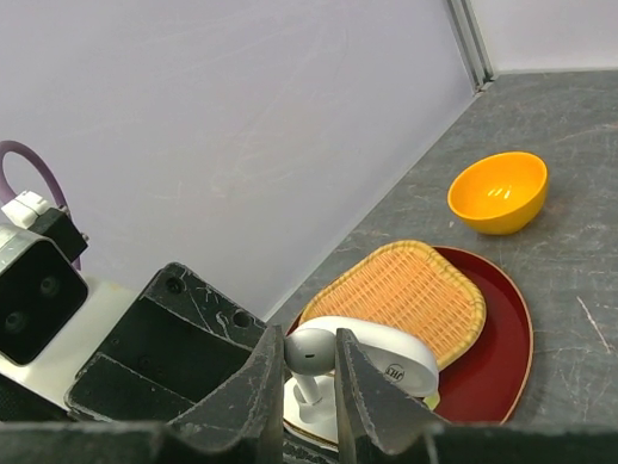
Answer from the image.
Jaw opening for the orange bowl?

4.4 inches

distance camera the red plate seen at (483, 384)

17.4 inches

